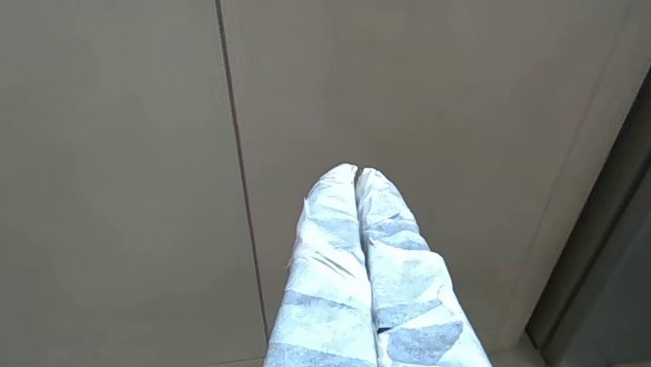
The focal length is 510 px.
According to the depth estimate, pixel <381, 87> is 686 millimeters from the camera.
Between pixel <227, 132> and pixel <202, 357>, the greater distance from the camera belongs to pixel <202, 357>.
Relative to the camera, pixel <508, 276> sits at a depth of 1034 millimeters.
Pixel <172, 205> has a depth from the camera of 787 millimeters.
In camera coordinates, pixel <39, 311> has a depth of 912 millimeters.
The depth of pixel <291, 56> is 641 millimeters.
